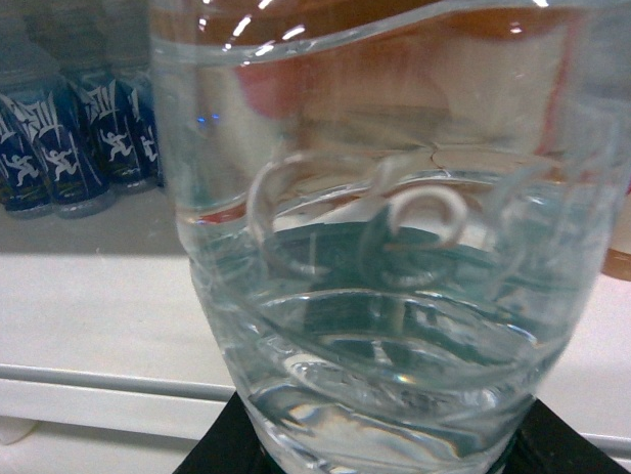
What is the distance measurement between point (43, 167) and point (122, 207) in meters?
0.09

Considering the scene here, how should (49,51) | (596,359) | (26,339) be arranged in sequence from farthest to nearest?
1. (49,51)
2. (26,339)
3. (596,359)

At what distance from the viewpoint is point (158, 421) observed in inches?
10.00

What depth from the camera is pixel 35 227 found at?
1.511 feet

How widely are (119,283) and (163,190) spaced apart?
184 millimetres

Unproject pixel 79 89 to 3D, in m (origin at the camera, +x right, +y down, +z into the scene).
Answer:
(-0.251, -0.157, 0.443)

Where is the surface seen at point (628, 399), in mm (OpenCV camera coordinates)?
(165, 86, 209)

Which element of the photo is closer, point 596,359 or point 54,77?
point 596,359

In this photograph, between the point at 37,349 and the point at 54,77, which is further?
the point at 54,77

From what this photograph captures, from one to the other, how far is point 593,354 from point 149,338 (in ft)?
0.92

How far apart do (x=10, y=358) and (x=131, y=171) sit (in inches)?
10.37

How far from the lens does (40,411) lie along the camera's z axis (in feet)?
0.91

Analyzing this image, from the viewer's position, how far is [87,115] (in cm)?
45.9

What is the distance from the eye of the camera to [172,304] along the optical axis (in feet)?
1.02

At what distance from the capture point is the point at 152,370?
0.847 feet

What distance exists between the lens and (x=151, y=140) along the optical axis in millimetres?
457

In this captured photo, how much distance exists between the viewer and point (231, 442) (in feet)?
0.21

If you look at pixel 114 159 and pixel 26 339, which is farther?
pixel 114 159

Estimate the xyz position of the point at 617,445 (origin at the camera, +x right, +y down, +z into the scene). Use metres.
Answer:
(0.147, 0.102, 0.193)

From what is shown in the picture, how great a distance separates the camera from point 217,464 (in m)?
0.06

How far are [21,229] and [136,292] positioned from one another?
0.23 metres

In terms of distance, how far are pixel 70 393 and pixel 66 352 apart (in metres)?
0.03

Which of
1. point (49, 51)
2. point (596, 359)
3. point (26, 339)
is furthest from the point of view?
point (49, 51)
